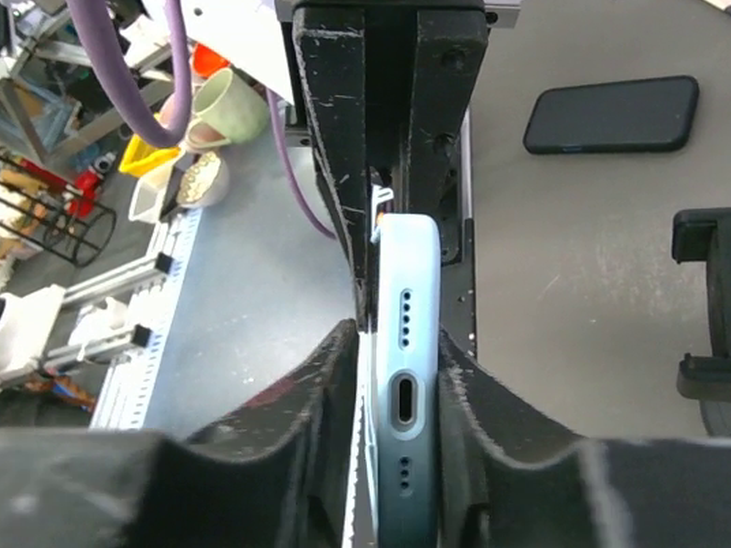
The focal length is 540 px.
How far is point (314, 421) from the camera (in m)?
0.08
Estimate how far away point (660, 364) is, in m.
0.38
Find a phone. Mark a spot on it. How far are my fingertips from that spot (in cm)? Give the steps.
Where the fingertips would meet: pixel (391, 330), depth ≈ 14.9 cm
Phone: pixel (625, 116), depth ≈ 48.0 cm
Forward = object depth − fingertip depth = 48.0 − 14.9 = 33.1 cm
Right of the fingertips ≈ 20.3 cm
Down from the fingertips ≈ -14.8 cm
Straight-line distance = √(forward² + right² + down²) = √(33.1² + 20.3² + (-14.8)²) = 41.6 cm
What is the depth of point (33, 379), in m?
0.87
